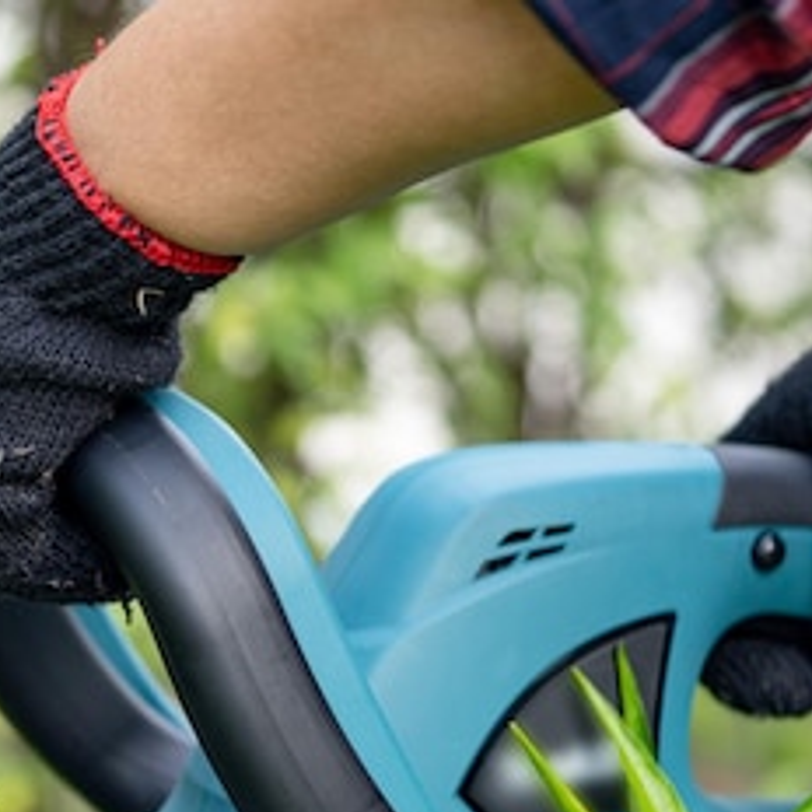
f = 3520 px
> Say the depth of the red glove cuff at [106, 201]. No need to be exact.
approx. 83 centimeters
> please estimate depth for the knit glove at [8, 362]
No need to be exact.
approx. 85 centimeters
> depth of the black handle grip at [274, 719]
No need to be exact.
approx. 86 centimeters
